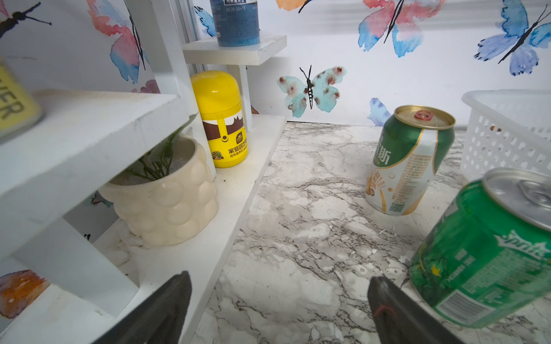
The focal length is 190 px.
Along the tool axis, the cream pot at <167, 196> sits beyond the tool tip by 0.08 metres.
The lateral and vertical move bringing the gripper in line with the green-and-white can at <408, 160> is 0.13 metres to the right and 0.01 metres up.
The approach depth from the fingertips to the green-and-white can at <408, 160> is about 0.12 metres.
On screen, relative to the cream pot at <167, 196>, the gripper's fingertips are lower.
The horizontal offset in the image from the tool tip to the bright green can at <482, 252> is 0.13 metres to the right.
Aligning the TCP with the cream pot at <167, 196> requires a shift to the left.
